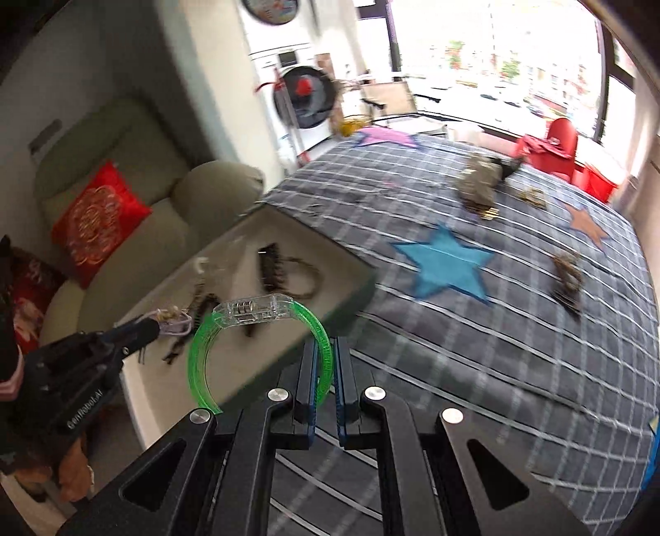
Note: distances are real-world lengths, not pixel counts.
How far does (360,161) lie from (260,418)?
490 millimetres

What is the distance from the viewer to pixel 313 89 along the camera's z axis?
1421 mm

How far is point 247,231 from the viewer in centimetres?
34.9

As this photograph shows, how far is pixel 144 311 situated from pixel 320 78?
1.853 m

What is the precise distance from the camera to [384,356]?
21.9 cm

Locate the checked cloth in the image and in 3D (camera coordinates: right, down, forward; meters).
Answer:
(495, 351), at (0.165, 0.066, 0.195)

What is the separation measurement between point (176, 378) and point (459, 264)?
0.349 m

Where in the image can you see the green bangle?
(198,363)

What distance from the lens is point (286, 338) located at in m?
0.245

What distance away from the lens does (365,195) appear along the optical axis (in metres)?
0.375

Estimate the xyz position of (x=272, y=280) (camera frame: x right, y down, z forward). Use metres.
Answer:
(-0.057, -0.001, 0.284)

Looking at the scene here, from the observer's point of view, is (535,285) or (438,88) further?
(438,88)

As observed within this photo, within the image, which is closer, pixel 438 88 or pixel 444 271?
pixel 444 271

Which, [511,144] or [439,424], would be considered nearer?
[439,424]

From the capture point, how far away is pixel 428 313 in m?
0.235

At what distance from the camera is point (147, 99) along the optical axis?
0.724 meters

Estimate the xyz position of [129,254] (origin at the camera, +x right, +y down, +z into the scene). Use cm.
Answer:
(-58.2, -8.3, 60.0)

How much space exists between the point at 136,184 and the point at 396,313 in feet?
3.597

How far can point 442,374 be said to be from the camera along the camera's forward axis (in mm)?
196
